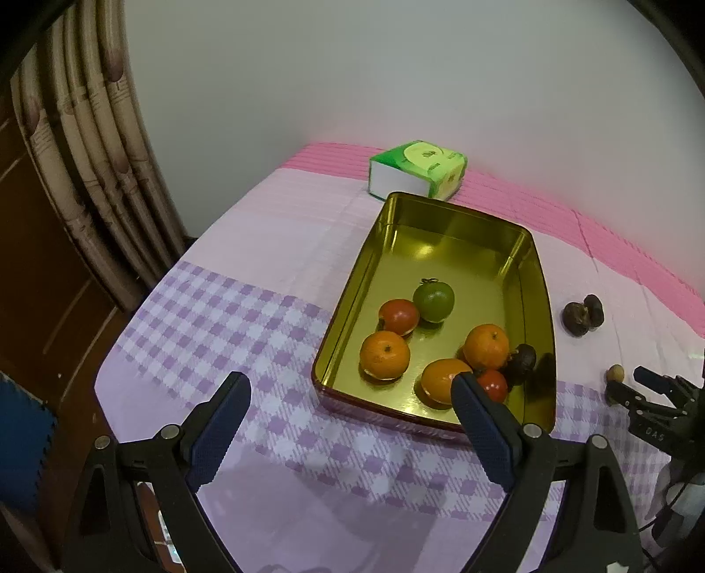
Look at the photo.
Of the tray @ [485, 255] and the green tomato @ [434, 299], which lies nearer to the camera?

The green tomato.

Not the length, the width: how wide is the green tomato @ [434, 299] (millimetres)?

37 millimetres.

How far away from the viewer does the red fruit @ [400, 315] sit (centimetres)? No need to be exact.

22 centimetres.

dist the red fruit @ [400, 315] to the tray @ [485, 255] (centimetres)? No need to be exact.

16 centimetres.

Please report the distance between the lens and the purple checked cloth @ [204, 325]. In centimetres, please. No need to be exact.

24 centimetres.

